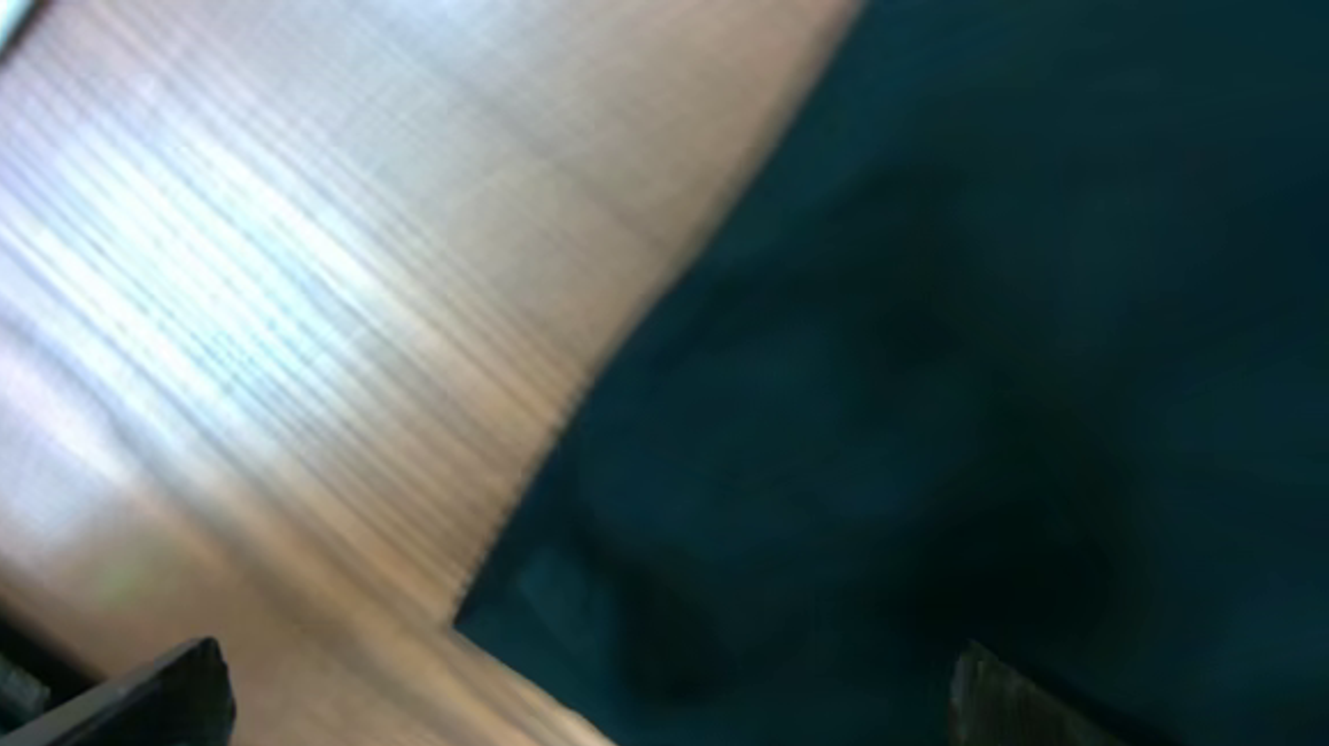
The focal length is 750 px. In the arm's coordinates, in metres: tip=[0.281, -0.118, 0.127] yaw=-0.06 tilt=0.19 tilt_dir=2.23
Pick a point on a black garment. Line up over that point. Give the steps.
Black garment: at (949, 428)
Going straight down, the gripper lands at: (652, 388)
Error right in the picture ~ 0.087 m
Error up in the picture ~ -0.007 m
Picture right, in the arm's axes = (cos(yaw), sin(yaw)) = (cos(-0.06), sin(-0.06)) = (0.998, -0.060)
Picture up, in the arm's axes = (-sin(yaw), cos(yaw)) = (0.060, 0.998)
Move = error right * picture right + error up * picture up = 0.087 * (0.998, -0.060) + (-0.007) * (0.060, 0.998) = (0.086, -0.012) m
Goal = tip + move = (0.281, -0.118) + (0.086, -0.012) = (0.367, -0.130) m
Length of the move = sqrt(0.086**2 + (-0.012)**2) = 0.087 m
Lined up before the move (within 0.02 m)? 0.087 >= 0.02, so no
